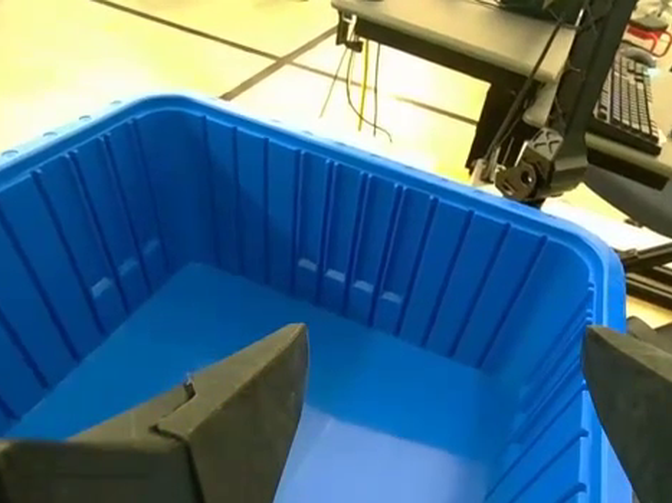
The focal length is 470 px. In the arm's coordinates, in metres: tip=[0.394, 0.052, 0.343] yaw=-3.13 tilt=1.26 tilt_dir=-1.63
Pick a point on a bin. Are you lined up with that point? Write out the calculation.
Bin: pixel (374, 245)
Where the gripper would land if lowered vertically: below the picture
Gap right in the picture ~ 0.000 m
Gap up in the picture ~ 0.286 m
Picture right, in the arm's axes = (cos(yaw), sin(yaw)) = (cos(-3.13), sin(-3.13)) = (-1.000, -0.012)
Picture up, in the arm's axes = (-sin(yaw), cos(yaw)) = (0.012, -1.000)
Move = gap right * picture right + gap up * picture up = 0.000 * (-1.000, -0.012) + 0.286 * (0.012, -1.000) = (0.003, -0.286) m
Goal = tip + move = (0.394, 0.052) + (0.003, -0.286) = (0.397, -0.234) m
Length of the move = sqrt(0.003**2 + (-0.286)**2) = 0.286 m
Lined up (within 0.02 m)? 0.286 >= 0.02, so no
